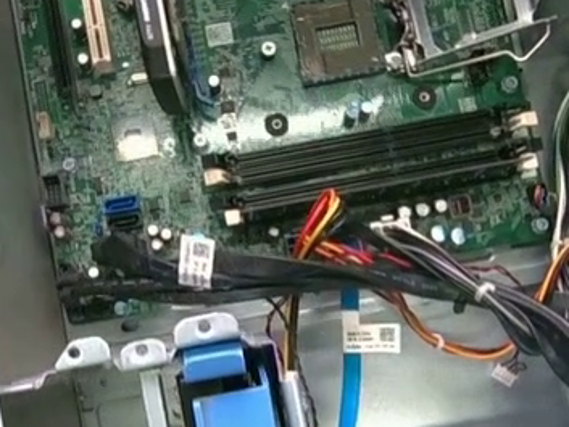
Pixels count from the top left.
What's the camera depth reading for point <328, 140>? Tell me briefly.

Somewhere near 32.0 centimeters.

Judge whether point <84, 70> lies more than 61 centimeters away from the camera. True or false?

False.

Depth to point <126, 355>, please. Tell me briefly.

About 16.7 centimeters from the camera.

Which would the camera see as farther away: point <263, 265> or point <560, 232>? Answer in a sentence.

Point <560, 232> sits farther back.

what depth is point <382, 186> at
Answer in a sentence.

It's roughly 29.3 centimeters from the lens.

